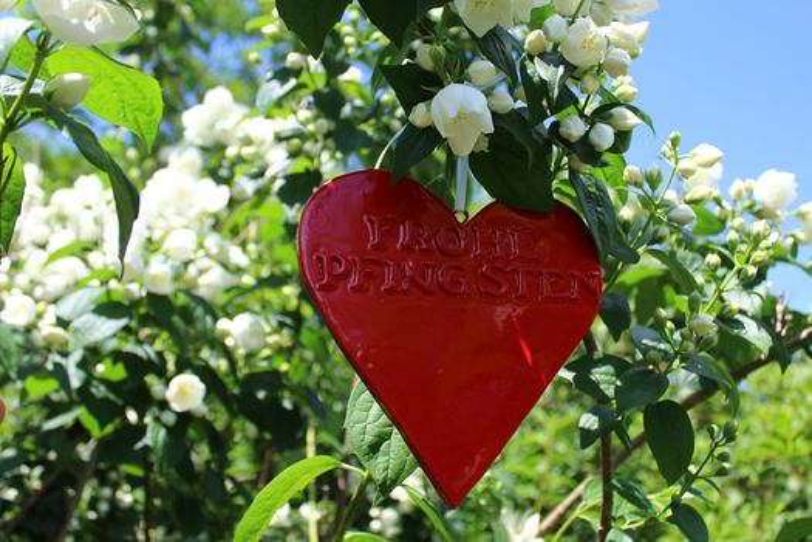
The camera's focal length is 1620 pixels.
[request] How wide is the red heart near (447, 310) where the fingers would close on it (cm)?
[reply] Around 10.9 centimeters across.
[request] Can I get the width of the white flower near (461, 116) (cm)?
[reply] About 2.4 centimeters, judging by the image.
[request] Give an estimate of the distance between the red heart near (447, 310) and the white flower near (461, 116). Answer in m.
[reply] roughly 0.077 meters
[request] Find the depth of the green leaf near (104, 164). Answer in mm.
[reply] Depth: 558 millimeters.
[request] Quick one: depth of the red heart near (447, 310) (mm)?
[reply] It's about 588 millimeters away.
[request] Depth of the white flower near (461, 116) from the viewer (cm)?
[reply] 54.9 centimeters or so.
